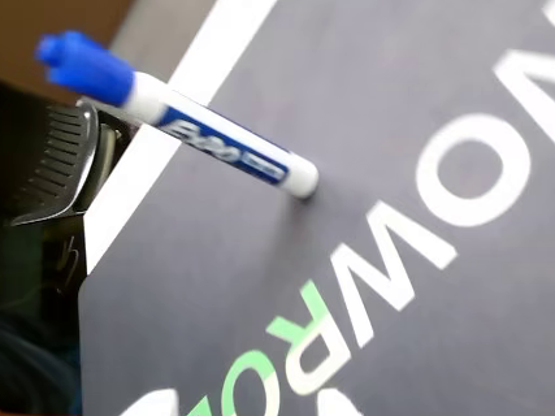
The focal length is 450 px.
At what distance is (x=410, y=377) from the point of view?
152mm

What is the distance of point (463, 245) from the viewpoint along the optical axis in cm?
15.2

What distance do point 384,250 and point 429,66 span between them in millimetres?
78

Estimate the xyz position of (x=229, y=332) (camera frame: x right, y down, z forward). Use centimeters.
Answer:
(-2.4, 6.3, 23.0)

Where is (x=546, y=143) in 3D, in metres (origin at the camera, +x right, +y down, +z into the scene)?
(0.085, -0.020, 0.141)

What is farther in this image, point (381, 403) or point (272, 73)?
point (272, 73)

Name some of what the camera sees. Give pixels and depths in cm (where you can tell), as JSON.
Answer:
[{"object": "marker", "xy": [183, 117], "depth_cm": 16.9}, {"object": "black chair", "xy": [16, 164]}]

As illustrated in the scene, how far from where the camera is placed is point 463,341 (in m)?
0.143

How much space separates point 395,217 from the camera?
17.5 centimetres

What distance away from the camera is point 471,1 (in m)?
0.178

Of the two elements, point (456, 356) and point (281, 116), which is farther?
point (281, 116)

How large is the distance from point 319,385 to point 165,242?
0.542 ft

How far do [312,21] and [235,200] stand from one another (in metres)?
0.112

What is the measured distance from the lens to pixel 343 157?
207 millimetres

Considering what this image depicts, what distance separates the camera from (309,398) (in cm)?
18.0

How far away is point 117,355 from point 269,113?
0.189 metres

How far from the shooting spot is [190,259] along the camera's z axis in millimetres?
277

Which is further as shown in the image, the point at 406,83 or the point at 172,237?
the point at 172,237
